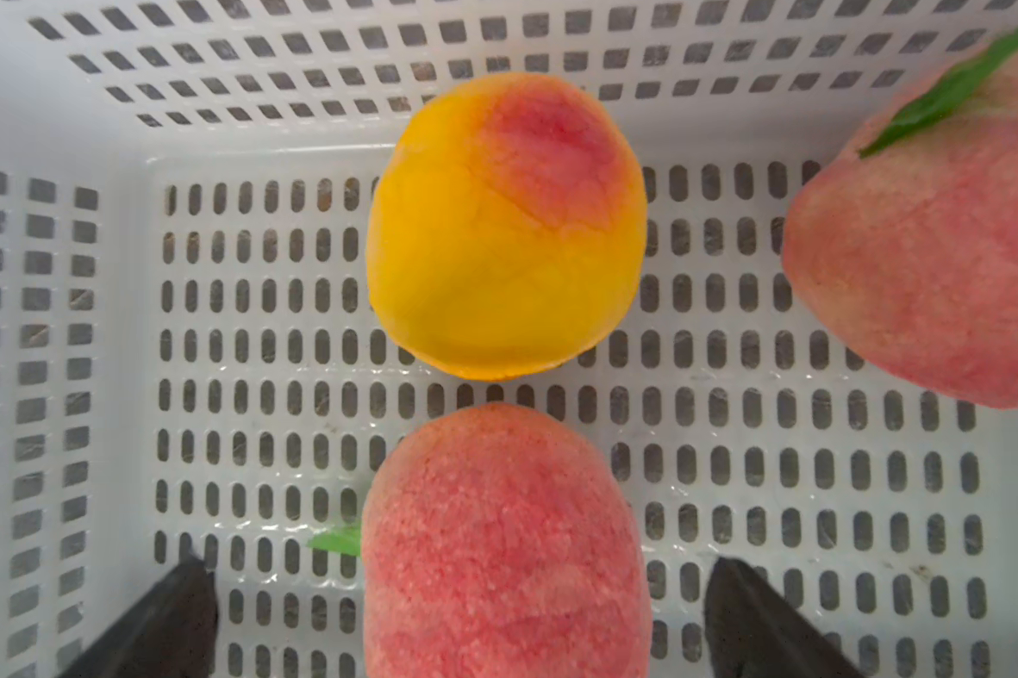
Prompt: Find a peach. Give the pixel, then the depth in inches.
Response: x=504, y=594, 4.5in

Prompt: To grasp the yellow-orange fruit, what opening width is needed? Tell me briefly.
Response: In reality, the yellow-orange fruit is 2.4in wide.

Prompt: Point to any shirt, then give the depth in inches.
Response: I can't spot any shirt.

